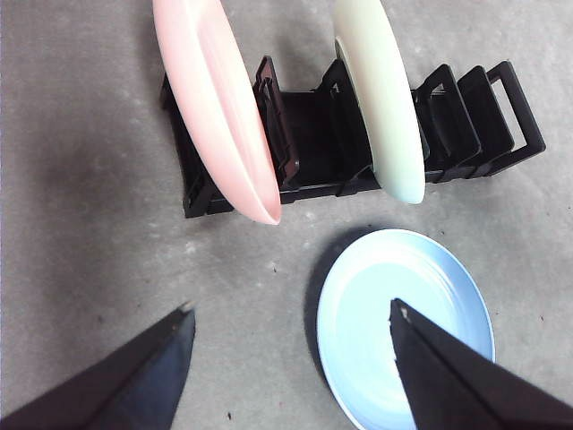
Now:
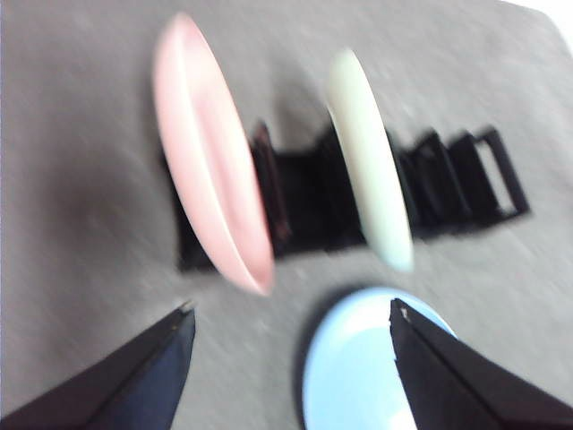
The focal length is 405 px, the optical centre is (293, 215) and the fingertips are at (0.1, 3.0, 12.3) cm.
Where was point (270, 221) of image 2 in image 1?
[277, 163]
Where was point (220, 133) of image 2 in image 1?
[222, 66]
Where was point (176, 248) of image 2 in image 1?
[183, 190]
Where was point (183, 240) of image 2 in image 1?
[189, 182]
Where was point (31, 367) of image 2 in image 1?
[41, 305]
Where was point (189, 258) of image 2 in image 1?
[197, 200]
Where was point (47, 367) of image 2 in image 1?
[57, 305]
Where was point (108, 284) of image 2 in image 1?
[115, 226]
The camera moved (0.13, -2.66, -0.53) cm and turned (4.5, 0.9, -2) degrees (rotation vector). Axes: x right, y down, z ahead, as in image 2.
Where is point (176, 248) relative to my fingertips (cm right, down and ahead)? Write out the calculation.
In image 1: (183, 190)
Lens distortion: small
Without the rotation = (183, 190) rotated by (-4.5, -0.9, 2) degrees = (177, 218)
Parallax in y = 218 - 248 = -30 px
Pixels from centre = 218 - 215 = 3 px
Depth = (focal length × move down - pixels from centre × move ahead) / parallax = (405 × (-2.66) - 3 × (-0.53)) / (-30) = (-1077.3 - (-1.59)) / (-30) = -1075.71 / (-30) = 35.9 cm
Right of the camera = (x - centre x) × depth / focal length = (176 - 293) × 35.9 / 405 = -10.4 cm
Down from the camera = (y - centre y) × depth / focal length = (248 - 215) × 35.9 / 405 = 2.9 cm
Offset = (right, down, depth) - fingertips = (-10.4, 2.9, 35.9) - (0.1, 3.0, 12.3) = (-10.5, -0.1, 23.6) cm
Would the fingertips close on that exact spot? no
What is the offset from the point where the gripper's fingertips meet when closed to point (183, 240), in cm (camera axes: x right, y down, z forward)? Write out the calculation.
In image 1: (189, 182)
Lens distortion: small
Without the rotation = (189, 182) rotated by (-4.5, -0.9, 2) degrees = (183, 210)
Parallax in y = 210 - 240 = -30 px
Pixels from centre = 210 - 215 = -5 px
Depth = (focal length × move down - pixels from centre × move ahead) / parallax = (405 × (-2.66) - (-5) × (-0.53)) / (-30) = (-1077.3 - 2.65) / (-30) = -1079.95 / (-30) = 36.0 cm
Right of the camera = (x - centre x) × depth / focal length = (183 - 293) × 36.0 / 405 = -9.8 cm
Down from the camera = (y - centre y) × depth / focal length = (240 - 215) × 36.0 / 405 = 2.2 cm
Offset = (right, down, depth) - fingertips = (-9.8, 2.2, 36.0) - (0.1, 3.0, 12.3) = (-9.9, -0.8, 23.7) cm
Would the fingertips close on that exact spot? no
